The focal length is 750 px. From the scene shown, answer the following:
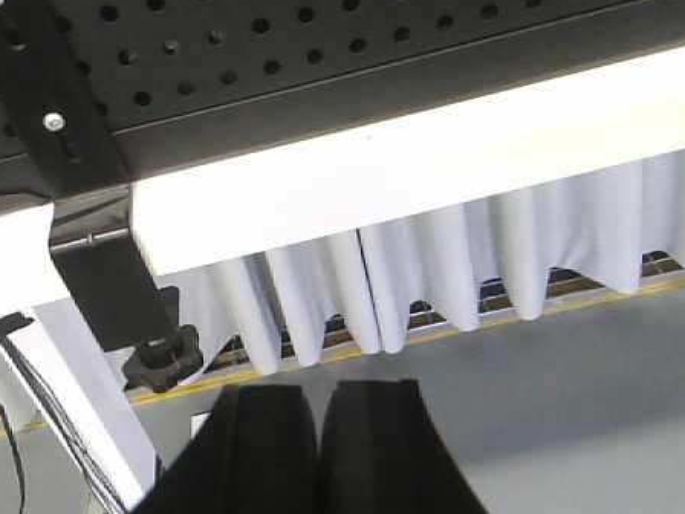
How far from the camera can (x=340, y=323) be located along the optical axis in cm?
137.1

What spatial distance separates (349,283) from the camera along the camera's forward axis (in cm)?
124.4

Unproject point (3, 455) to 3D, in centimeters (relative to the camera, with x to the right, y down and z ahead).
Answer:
(-60.1, 35.1, 133.3)

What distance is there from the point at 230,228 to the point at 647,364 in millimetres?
1113

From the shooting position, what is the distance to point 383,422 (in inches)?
3.87

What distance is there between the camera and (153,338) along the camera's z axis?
31.2 cm

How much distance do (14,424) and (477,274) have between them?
868 millimetres

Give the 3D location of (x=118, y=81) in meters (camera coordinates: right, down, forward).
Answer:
(-0.082, -0.064, 0.273)

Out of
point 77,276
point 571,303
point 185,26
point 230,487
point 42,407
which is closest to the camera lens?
point 230,487

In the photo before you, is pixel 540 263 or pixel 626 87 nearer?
pixel 626 87

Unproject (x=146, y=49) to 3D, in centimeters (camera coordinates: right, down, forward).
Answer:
(-7.0, -7.4, 26.7)

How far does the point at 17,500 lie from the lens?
4.108ft

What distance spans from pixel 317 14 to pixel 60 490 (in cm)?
118.5

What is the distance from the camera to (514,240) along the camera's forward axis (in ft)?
4.088

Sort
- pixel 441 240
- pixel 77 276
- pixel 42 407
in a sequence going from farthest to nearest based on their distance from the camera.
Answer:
pixel 441 240 → pixel 42 407 → pixel 77 276

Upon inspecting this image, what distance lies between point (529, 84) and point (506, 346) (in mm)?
1067

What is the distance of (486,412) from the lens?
1230mm

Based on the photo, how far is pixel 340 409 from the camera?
0.103 meters

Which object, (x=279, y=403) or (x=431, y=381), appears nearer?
(x=279, y=403)

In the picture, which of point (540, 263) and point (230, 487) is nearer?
point (230, 487)

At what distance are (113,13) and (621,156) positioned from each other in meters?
0.196

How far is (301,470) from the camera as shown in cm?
9.0

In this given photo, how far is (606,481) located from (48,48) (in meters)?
1.050
